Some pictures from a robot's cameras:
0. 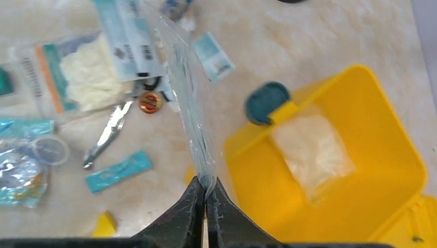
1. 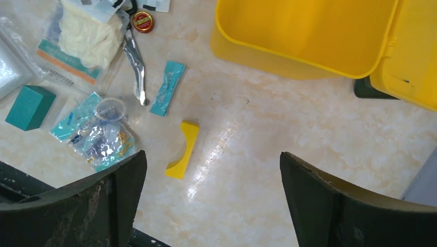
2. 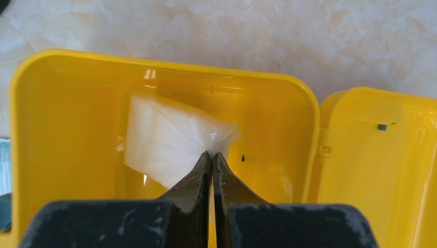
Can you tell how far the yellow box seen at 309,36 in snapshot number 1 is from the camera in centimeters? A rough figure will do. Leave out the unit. 31
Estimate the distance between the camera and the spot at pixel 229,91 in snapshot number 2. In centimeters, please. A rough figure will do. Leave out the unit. 23
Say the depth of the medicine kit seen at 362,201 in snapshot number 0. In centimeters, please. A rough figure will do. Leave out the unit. 35
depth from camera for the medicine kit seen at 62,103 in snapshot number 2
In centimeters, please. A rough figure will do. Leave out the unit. 13
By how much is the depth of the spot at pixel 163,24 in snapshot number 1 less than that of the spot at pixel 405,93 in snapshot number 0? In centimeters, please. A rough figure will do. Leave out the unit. 18
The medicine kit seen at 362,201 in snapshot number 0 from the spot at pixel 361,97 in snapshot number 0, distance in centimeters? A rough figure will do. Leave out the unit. 13
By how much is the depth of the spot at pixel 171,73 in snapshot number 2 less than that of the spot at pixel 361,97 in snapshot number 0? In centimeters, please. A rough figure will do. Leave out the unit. 20
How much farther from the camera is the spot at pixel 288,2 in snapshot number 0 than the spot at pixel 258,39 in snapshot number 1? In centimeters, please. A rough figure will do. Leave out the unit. 12
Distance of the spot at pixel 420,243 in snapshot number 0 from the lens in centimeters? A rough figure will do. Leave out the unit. 37
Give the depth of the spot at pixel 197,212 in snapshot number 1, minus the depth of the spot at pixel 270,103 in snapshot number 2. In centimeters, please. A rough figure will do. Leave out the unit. 14
